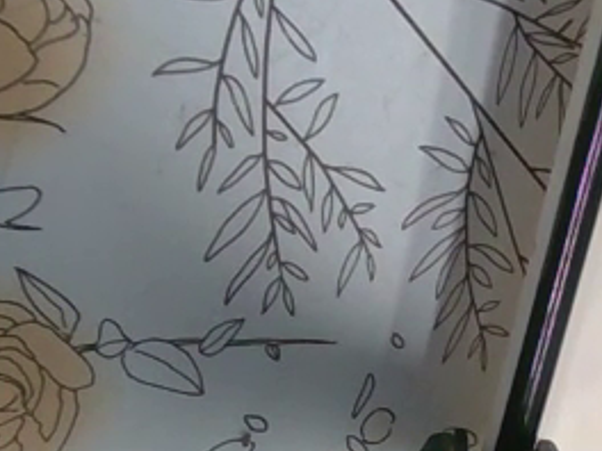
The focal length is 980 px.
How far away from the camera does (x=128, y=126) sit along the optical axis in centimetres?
11.2

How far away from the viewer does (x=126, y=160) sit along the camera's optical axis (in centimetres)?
11.3

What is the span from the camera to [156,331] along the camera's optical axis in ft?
0.399

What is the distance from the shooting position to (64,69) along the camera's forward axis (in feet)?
0.350

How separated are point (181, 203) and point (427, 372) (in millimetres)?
47

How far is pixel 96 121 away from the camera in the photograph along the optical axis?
110mm

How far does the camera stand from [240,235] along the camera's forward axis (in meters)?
0.122

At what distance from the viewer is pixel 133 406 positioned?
0.124 metres

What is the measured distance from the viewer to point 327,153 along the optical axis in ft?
0.403

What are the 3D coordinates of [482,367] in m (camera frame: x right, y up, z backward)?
(0.028, -0.022, -0.148)

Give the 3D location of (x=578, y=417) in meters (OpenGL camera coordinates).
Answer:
(0.047, -0.033, -0.160)

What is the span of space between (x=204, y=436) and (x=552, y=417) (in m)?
0.061

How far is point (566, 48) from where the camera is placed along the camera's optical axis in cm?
13.3

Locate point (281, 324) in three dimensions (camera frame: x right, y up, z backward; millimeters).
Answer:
(-2, -13, -129)
